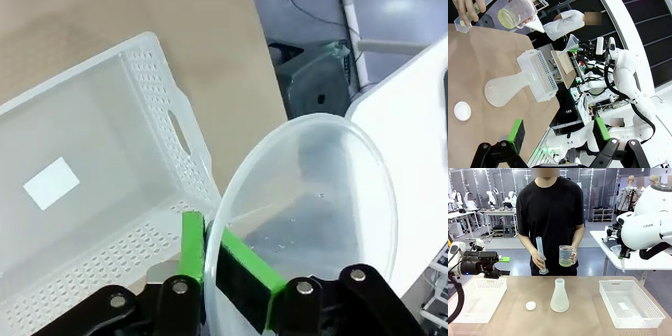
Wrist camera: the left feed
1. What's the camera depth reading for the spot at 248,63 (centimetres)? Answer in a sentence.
It's about 47.8 cm away.
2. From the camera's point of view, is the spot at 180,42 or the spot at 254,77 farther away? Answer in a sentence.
That would be the spot at 254,77.
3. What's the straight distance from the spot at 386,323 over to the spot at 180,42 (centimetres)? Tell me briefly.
Roughly 38.2 cm in a straight line.
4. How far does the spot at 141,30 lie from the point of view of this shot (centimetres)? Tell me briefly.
Approximately 39.0 cm.
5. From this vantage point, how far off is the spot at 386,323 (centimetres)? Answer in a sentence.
It's roughly 9.7 cm from the lens.
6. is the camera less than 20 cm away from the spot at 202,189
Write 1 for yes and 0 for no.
0
